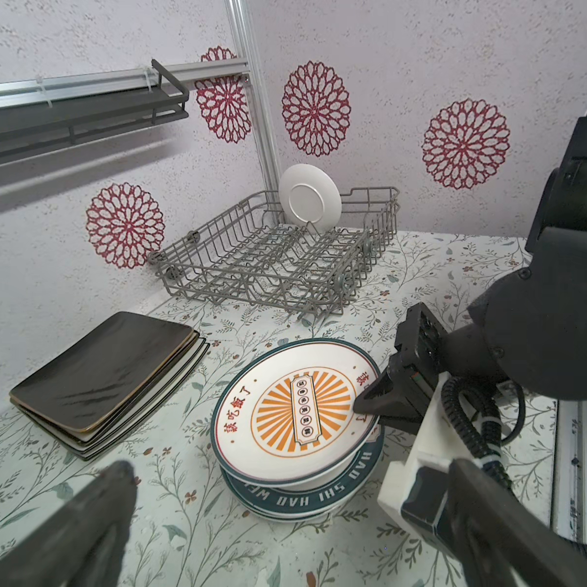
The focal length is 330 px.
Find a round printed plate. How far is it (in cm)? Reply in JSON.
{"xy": [289, 429], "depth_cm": 33.9}
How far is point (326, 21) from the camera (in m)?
0.743
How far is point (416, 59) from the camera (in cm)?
68.1
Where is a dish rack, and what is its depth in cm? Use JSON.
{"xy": [250, 258], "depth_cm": 83.9}
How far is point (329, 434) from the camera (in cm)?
31.7
